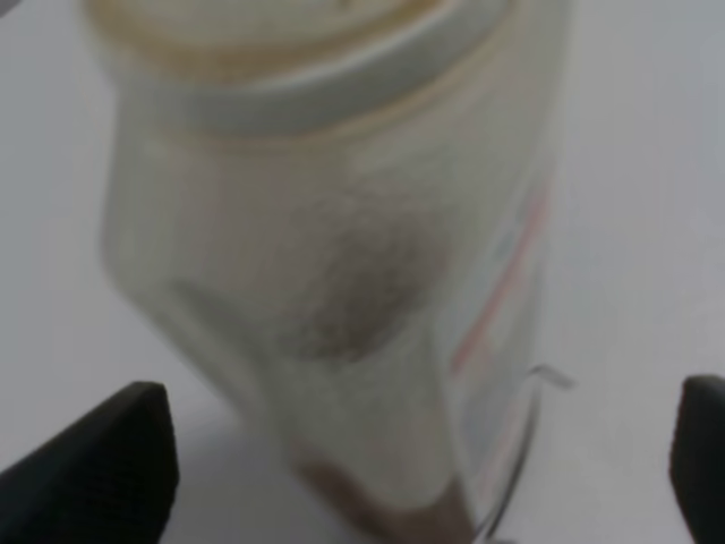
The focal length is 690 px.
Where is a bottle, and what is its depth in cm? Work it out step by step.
Pixel: (333, 167)
Opposite edges: (110, 272), (540, 272)
Apparent size = 540 - 110 = 430 px
Actual size: about 11.4 cm
Distance from the camera = focal length * actual size / apparent size = 690 * 11.4 / 430 = 18.3 cm
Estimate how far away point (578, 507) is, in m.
0.139
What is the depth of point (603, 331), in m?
0.160
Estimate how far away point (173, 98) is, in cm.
23.2
